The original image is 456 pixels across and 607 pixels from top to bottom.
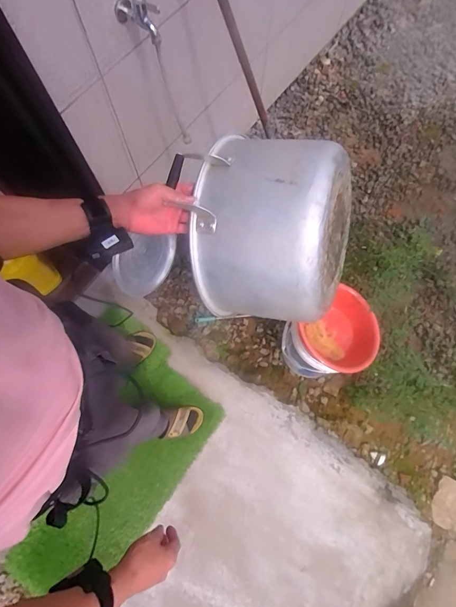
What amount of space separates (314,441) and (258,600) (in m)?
0.552

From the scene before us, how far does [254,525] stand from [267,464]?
0.666ft

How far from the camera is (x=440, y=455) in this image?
4.717 feet

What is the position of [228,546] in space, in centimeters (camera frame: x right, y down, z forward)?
(0.1, 85.2, 124.3)

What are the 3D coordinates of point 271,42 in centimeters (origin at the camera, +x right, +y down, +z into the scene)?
(19.2, -114.0, 149.8)

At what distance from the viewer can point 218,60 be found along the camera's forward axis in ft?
3.769

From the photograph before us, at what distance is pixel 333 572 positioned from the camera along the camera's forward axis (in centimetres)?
123.4

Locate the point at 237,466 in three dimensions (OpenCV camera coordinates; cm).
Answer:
(3.6, 60.5, 130.8)

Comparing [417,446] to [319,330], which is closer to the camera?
[319,330]

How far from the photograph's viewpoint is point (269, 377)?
1484 mm

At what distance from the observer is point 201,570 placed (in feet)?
4.034

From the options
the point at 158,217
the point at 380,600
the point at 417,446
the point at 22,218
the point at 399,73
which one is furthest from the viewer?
the point at 399,73

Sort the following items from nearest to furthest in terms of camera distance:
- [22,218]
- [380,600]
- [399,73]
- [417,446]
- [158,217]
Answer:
[22,218] < [158,217] < [380,600] < [417,446] < [399,73]

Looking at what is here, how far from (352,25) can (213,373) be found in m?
2.171

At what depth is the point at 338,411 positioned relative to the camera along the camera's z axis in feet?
4.814

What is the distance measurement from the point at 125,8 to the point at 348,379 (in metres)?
1.460

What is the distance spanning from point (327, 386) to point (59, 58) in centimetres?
141.0

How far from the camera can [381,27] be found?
1.989 meters

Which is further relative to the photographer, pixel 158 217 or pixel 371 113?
pixel 371 113

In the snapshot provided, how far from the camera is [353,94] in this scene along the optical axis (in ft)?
6.200

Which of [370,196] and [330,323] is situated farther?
[370,196]

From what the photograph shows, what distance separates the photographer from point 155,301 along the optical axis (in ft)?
5.129

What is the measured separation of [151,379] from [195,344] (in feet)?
0.715
